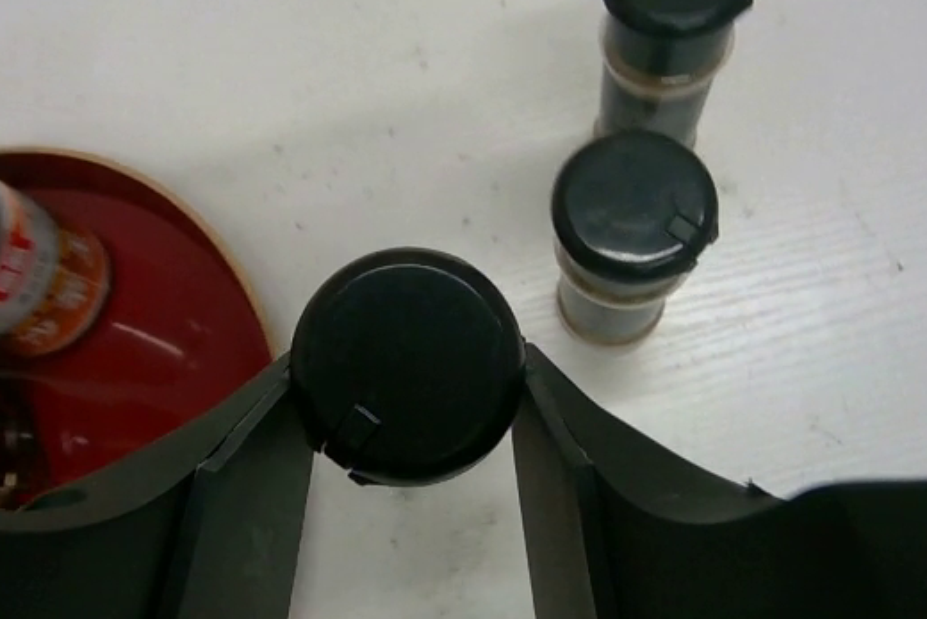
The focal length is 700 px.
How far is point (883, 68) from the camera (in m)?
0.281
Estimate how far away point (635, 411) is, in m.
0.260
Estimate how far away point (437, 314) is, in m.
0.124
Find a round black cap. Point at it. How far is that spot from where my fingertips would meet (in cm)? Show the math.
Where the fingertips would meet: at (412, 363), depth: about 14.9 cm
Round black cap: at (407, 350), depth: about 12.2 cm
Forward = object depth - fingertip depth = 12.2 - 14.9 = -2.7 cm
Right of the fingertips: about 0.0 cm
Down from the fingertips: about -0.6 cm
Total distance = sqrt(forward^2 + right^2 + down^2) = sqrt((-2.7)^2 + 0.0^2 + (-0.6)^2) = 2.8 cm
